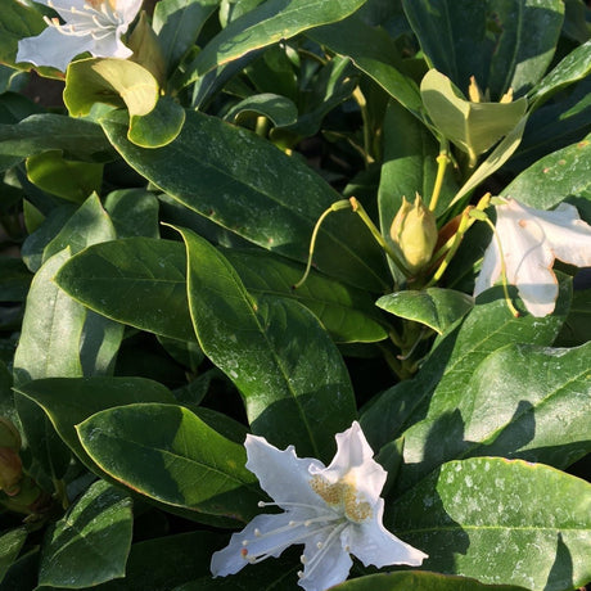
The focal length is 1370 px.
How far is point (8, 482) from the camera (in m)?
0.476
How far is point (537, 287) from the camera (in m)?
0.466
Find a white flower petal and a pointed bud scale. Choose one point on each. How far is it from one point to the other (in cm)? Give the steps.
White flower petal: pixel (255, 542), depth ≈ 44.2 cm
Pointed bud scale: pixel (414, 234), depth ≈ 49.3 cm
Offset across the image ≈ 11.6 cm
Depth offset = 49.3 - 44.2 = 5.1 cm
Total distance = sqrt(offset across the image^2 + depth offset^2) = sqrt(11.6^2 + 5.1^2) = 12.7 cm
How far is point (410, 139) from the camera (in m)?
0.552
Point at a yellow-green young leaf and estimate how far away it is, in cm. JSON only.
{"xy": [468, 114], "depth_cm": 49.2}
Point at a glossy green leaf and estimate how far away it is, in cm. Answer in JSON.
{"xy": [256, 194], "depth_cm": 51.6}
